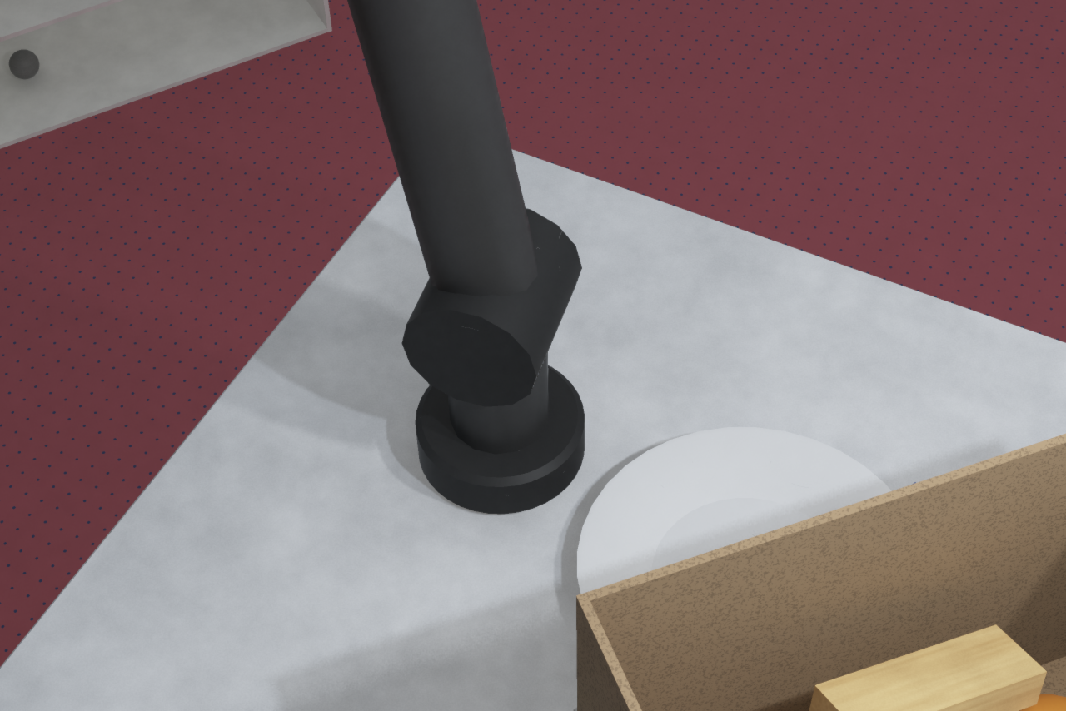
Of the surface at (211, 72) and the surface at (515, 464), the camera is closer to the surface at (515, 464).
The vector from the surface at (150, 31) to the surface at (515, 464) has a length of 1869 millimetres.
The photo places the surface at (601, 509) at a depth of 1106 millimetres.
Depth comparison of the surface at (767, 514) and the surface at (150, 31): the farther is the surface at (150, 31).
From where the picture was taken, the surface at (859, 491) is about 1113 millimetres away.
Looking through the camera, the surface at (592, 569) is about 1080 millimetres away.
